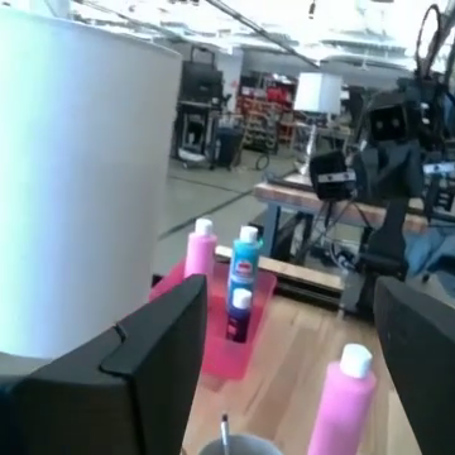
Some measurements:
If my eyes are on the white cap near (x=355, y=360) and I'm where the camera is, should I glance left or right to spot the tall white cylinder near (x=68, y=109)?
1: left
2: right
1

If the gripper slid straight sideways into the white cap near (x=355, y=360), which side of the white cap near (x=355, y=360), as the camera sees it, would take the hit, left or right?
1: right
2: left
2

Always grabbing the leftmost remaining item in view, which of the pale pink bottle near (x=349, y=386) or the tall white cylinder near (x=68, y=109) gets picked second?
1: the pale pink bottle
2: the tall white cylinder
1

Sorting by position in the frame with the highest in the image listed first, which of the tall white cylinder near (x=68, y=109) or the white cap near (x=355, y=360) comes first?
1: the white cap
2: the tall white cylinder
2

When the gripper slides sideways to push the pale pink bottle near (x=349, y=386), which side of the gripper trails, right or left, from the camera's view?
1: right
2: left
2

